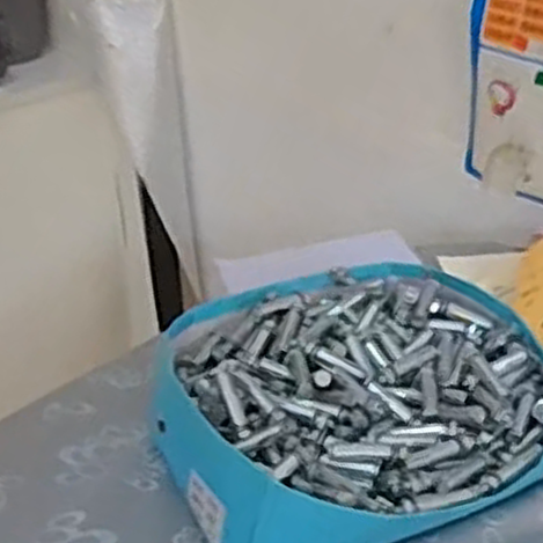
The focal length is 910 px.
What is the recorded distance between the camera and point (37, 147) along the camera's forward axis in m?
1.378

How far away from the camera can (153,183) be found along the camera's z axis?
4.764 ft

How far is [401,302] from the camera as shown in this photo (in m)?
0.743

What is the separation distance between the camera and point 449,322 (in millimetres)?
719

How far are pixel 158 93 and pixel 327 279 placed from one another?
2.299 ft

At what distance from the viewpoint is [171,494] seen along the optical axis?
0.670 m

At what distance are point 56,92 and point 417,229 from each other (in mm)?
584

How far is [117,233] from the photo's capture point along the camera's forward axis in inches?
57.86

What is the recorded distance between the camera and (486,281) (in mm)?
898

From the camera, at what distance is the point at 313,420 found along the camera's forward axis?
2.062ft

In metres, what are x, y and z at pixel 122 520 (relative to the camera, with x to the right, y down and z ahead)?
(-0.108, 0.181, 0.655)

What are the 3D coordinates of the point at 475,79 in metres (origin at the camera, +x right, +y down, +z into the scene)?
(0.221, -0.206, 0.984)

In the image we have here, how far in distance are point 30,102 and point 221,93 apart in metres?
0.272

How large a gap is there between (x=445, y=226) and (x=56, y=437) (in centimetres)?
55.9

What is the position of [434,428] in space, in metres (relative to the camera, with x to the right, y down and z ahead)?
(0.115, 0.110, 0.622)

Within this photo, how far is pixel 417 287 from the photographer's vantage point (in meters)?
0.753

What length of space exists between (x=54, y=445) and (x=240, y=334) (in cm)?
17.2

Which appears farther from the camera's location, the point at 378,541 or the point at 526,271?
the point at 526,271

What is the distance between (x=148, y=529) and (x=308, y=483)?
0.447 ft

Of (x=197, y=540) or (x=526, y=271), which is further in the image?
(x=526, y=271)
